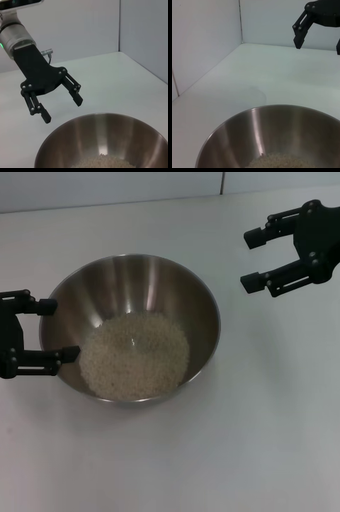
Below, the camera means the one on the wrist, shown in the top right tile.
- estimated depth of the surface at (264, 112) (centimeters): 37
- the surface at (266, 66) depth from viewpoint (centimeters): 70
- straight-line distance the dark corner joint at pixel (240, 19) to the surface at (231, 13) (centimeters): 7
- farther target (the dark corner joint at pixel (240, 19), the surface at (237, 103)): dark corner joint at pixel (240, 19)
